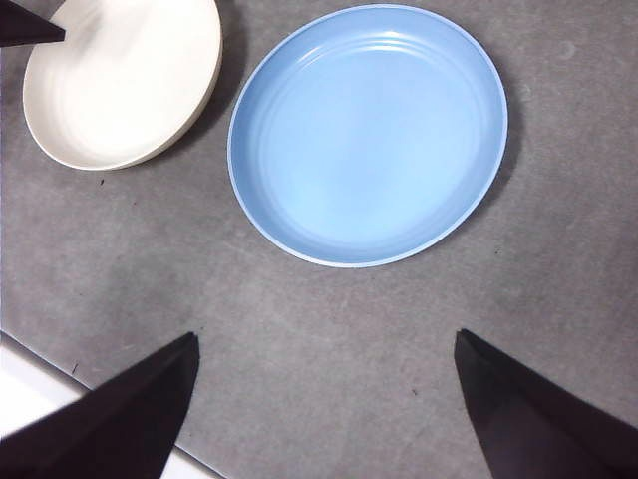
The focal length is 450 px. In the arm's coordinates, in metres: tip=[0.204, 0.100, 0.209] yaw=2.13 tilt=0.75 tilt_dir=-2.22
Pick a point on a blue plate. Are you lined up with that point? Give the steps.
Blue plate: at (369, 134)
Spot straight below the gripper: (416, 371)
Offset right in the picture ~ -0.024 m
Offset up in the picture ~ 0.171 m
Picture right, in the arm's axes = (cos(yaw), sin(yaw)) = (cos(2.13), sin(2.13)) = (-0.531, 0.848)
Picture up, in the arm's axes = (-sin(yaw), cos(yaw)) = (-0.848, -0.531)
Move = offset right * picture right + offset up * picture up = -0.024 * (-0.531, 0.848) + 0.171 * (-0.848, -0.531) = (-0.132, -0.111) m
Target = tip + move = (0.204, 0.100) + (-0.132, -0.111) = (0.072, -0.011) m
Distance to move = sqrt((-0.132)**2 + (-0.111)**2) = 0.172 m
Lined up (within 0.02 m)? 0.172 >= 0.02, so no
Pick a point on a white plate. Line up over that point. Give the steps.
White plate: at (114, 94)
Spot straight below the gripper: (416, 371)
Offset right in the picture ~ -0.256 m
Offset up in the picture ~ 0.242 m
Picture right, in the arm's axes = (cos(yaw), sin(yaw)) = (cos(2.13), sin(2.13)) = (-0.531, 0.848)
Picture up, in the arm's axes = (-sin(yaw), cos(yaw)) = (-0.848, -0.531)
Move = offset right * picture right + offset up * picture up = -0.256 * (-0.531, 0.848) + 0.242 * (-0.848, -0.531) = (-0.069, -0.346) m
Target = tip + move = (0.204, 0.100) + (-0.069, -0.346) = (0.135, -0.246) m
Distance to move = sqrt((-0.069)**2 + (-0.346)**2) = 0.353 m
Lined up to begin with (within 0.02 m)? 0.353 >= 0.02, so no
